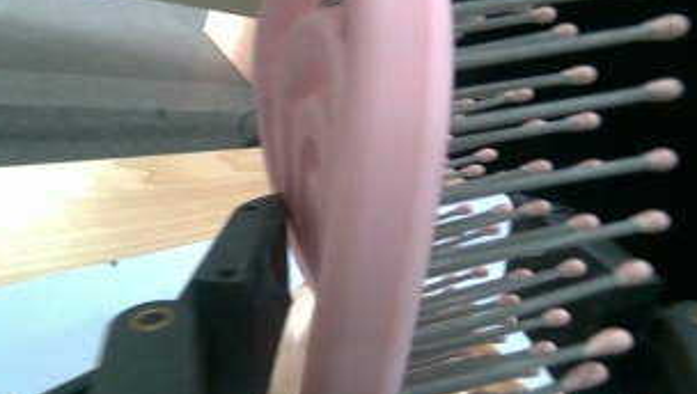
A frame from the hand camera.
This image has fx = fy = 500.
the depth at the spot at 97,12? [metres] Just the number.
1.89

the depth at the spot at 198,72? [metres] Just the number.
1.86

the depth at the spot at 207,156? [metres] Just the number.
0.39

